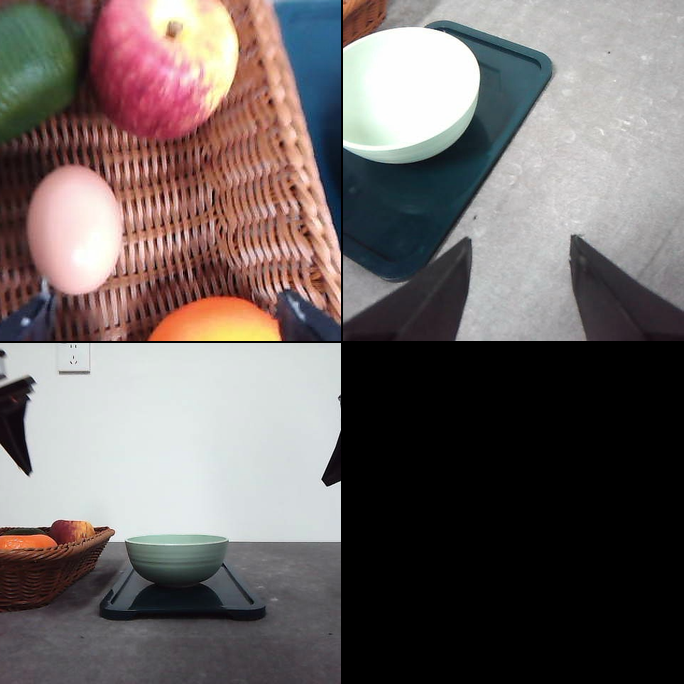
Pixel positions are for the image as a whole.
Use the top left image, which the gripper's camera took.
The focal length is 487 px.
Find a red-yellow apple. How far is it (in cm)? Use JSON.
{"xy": [165, 57], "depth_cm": 20.9}
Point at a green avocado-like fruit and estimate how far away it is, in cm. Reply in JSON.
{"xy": [1, 72], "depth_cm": 20.7}
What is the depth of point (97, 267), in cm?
21.7
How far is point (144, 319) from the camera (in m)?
0.252
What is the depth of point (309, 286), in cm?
23.1
